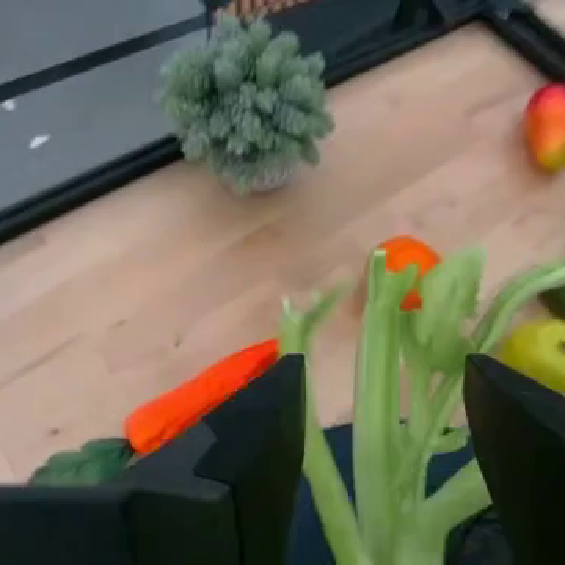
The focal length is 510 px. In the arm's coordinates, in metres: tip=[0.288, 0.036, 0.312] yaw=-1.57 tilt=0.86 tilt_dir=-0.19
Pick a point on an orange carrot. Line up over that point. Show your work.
Orange carrot: at (198, 397)
Where the gripper would land: (264, 504)
Error right in the image ≈ -0.057 m
Error up in the image ≈ 0.072 m
Image right, in the arm's axes = (cos(yaw), sin(yaw)) = (cos(-1.57), sin(-1.57)) = (0.001, -1.000)
Image up, in the arm's axes = (-sin(yaw), cos(yaw)) = (1.000, 0.001)
Move = error right * image right + error up * image up = -0.057 * (0.001, -1.000) + 0.072 * (1.000, 0.001) = (0.072, 0.057) m
Goal = tip + move = (0.288, 0.036) + (0.072, 0.057) = (0.360, 0.093) m
Length of the move = sqrt(0.072^2 + 0.057^2) = 0.092 m
Already lined up (within 0.02 m)? 0.092 >= 0.02, so no
